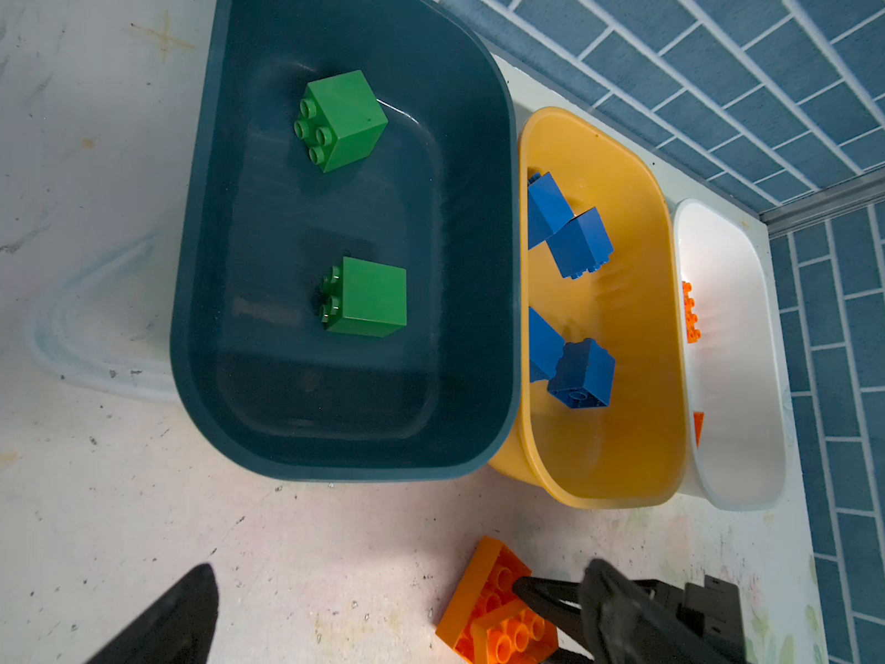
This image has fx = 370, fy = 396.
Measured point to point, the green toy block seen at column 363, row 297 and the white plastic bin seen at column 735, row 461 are 381 millimeters apart.
